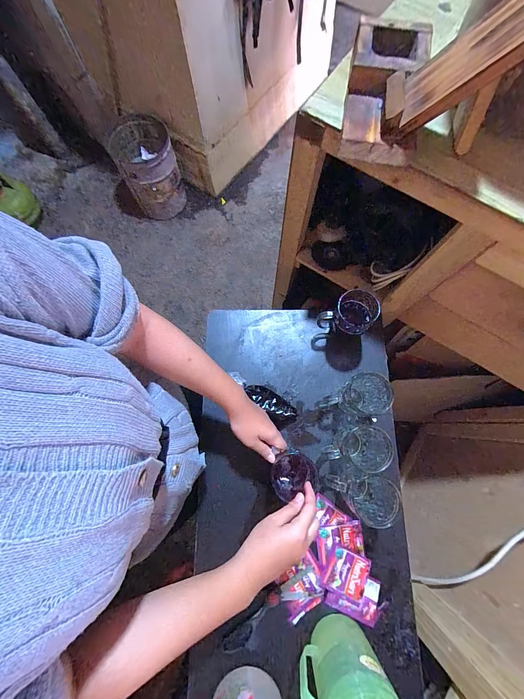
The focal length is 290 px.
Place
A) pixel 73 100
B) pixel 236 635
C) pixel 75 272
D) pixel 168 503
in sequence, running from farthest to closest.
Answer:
pixel 73 100
pixel 236 635
pixel 168 503
pixel 75 272

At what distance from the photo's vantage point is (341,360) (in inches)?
24.24

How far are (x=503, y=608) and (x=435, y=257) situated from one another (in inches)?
27.21

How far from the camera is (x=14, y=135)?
1396 millimetres

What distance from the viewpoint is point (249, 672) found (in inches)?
18.46

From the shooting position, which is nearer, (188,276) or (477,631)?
(477,631)

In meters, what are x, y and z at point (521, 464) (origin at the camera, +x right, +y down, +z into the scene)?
(0.638, 0.282, 0.700)

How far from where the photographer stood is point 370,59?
383 mm

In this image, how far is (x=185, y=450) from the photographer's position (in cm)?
40.1

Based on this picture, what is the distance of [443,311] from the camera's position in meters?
0.58

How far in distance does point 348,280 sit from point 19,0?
5.332 feet

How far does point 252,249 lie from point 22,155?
4.130 feet

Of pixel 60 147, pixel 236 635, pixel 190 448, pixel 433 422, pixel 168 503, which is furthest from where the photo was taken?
pixel 60 147

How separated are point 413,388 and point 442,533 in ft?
1.45

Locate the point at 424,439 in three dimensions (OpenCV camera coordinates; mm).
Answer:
(600, 332, 1052)

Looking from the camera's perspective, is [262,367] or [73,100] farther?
[73,100]

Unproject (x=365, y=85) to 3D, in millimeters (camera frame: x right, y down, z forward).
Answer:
(141, -359, 388)

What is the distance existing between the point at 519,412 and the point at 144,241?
164.4cm

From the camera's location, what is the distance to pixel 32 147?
1429 mm

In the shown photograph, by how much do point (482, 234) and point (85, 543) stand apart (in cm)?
56.6

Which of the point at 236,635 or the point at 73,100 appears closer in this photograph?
the point at 236,635

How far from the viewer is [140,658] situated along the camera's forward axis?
284mm

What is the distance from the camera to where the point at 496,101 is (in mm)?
378
